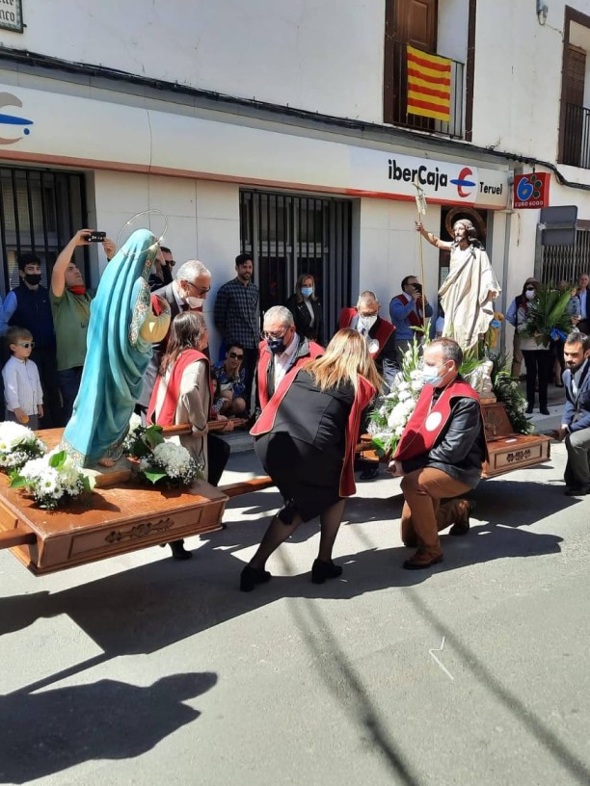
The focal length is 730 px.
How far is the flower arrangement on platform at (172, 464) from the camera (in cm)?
399.2
